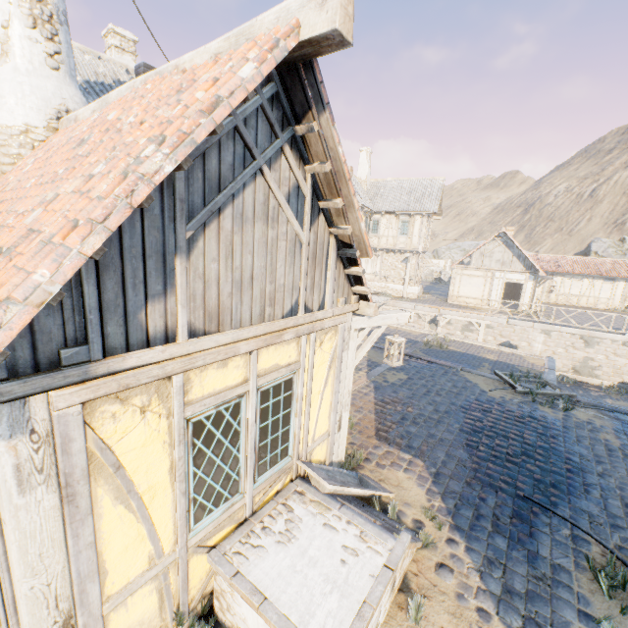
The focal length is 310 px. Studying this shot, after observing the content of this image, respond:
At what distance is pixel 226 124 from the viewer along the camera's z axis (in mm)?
2592

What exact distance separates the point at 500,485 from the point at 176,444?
18.9 feet

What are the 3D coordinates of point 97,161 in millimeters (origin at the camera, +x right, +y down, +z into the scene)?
(-1746, -1231, 2533)

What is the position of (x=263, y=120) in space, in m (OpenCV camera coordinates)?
(-0.47, -1.81, 2.94)

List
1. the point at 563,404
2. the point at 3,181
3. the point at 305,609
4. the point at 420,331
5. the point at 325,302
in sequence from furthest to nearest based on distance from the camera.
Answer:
the point at 420,331
the point at 563,404
the point at 3,181
the point at 325,302
the point at 305,609

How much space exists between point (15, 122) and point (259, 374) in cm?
605

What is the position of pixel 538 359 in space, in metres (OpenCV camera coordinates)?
(9.29, 1.89, 13.02)

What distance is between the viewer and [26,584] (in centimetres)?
206

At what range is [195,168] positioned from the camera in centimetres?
249

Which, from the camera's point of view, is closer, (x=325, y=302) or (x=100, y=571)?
(x=100, y=571)

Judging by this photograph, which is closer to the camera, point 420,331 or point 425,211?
point 420,331

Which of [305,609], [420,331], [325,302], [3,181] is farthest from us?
[420,331]

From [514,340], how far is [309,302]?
71.6 ft

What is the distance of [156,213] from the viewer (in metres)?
2.31

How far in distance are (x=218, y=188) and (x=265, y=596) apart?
12.2ft

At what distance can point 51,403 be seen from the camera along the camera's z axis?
196 centimetres

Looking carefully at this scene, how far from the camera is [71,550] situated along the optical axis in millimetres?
2221

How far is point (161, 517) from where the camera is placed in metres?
2.82

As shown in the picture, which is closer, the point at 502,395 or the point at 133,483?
the point at 133,483

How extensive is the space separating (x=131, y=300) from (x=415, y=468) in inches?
226

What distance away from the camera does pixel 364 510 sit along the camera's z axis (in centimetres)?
430

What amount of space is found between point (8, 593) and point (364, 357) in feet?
33.8

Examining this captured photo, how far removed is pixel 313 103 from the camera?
9.77 ft
